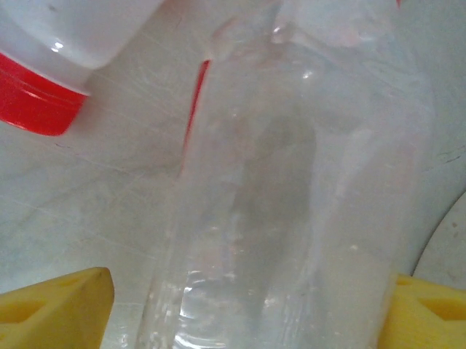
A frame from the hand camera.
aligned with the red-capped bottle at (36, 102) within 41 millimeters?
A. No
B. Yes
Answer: A
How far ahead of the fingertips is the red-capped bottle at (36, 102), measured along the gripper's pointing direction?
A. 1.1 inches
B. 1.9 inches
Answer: A
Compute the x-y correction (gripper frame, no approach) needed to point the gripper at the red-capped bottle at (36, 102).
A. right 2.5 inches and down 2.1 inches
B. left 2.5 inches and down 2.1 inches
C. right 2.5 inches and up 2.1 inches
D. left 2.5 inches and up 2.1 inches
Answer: D
